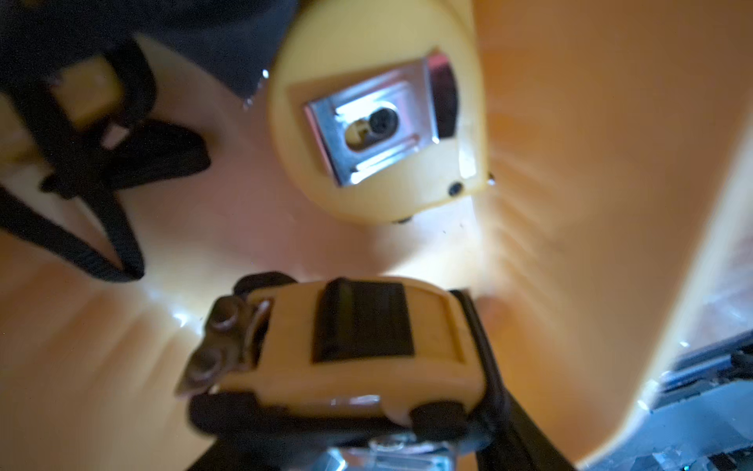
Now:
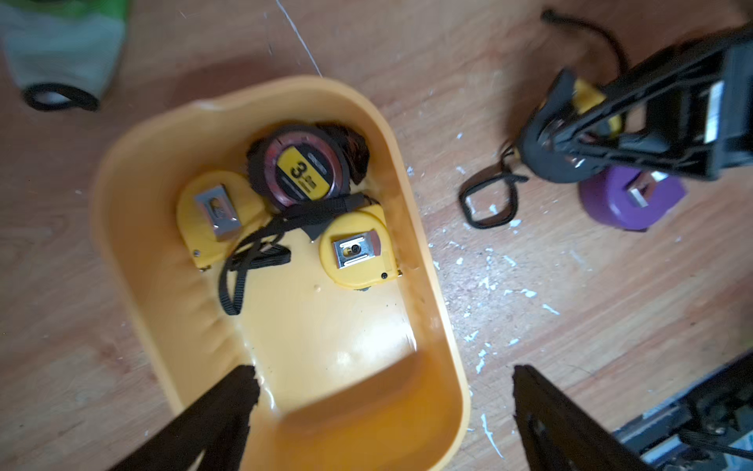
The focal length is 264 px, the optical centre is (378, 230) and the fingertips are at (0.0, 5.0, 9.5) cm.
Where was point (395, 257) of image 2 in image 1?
[487, 137]
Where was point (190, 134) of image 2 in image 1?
out of view
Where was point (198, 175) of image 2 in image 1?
out of view
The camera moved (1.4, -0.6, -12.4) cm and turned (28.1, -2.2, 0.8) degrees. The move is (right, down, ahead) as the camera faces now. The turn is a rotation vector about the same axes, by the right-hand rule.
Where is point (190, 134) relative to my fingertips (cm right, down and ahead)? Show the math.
In image 1: out of view, so can't triangulate
Estimated depth: about 14.6 cm
Right of the camera: about -10.4 cm
Down from the camera: about -5.0 cm
From the fingertips = (right, down, depth) - fingertips = (-10.4, -5.0, 14.6) - (0.0, 5.0, 9.5) = (-10.4, -10.0, 5.1) cm
If I closed now, would that point be between the fingertips? no
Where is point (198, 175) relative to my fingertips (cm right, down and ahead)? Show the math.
In image 1: out of view, so can't triangulate
Estimated depth: about 18.1 cm
Right of the camera: about -12.4 cm
Down from the camera: about -3.5 cm
From the fingertips = (right, down, depth) - fingertips = (-12.4, -3.5, 18.1) - (0.0, 5.0, 9.5) = (-12.4, -8.5, 8.6) cm
If I closed now, would that point be between the fingertips? no
